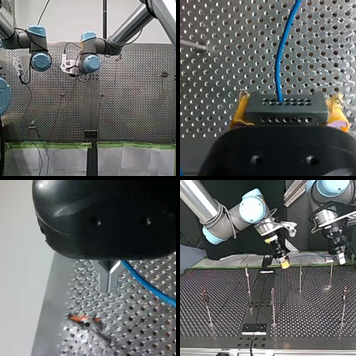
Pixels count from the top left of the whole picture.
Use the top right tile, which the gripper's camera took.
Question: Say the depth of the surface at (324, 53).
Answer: I'd say 355 mm.

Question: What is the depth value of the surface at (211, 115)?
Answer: Roughly 393 mm from the viewpoint.

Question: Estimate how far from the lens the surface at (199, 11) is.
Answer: 383 mm.

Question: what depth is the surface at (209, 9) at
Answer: The surface at (209, 9) sits about 380 mm away.

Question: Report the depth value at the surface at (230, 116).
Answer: Its depth is about 388 mm.

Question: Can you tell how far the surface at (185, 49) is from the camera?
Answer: About 392 mm from the camera.

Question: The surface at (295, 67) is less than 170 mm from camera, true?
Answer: no

